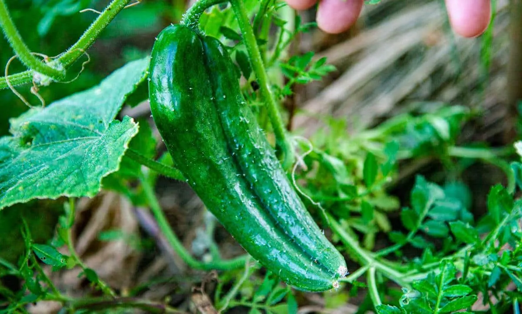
Grasp planning: width of the green cucumber at <235, 160>? (Unit: cm) Digits only. 4
Would the green leaf at <499, 203> go between two walls 2.6 centimetres apart? yep
What would a ruler say the green cucumber at <235, 160> is, lengthwise? (Unit: cm) Digits only. 14
